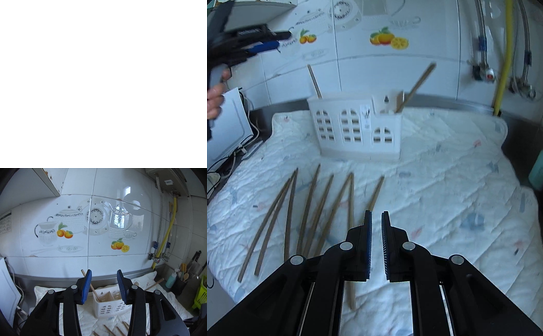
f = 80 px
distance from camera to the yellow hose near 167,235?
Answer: ~37.0 cm
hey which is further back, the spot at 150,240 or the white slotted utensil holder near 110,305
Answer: the spot at 150,240
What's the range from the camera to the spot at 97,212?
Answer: ~28.1 cm
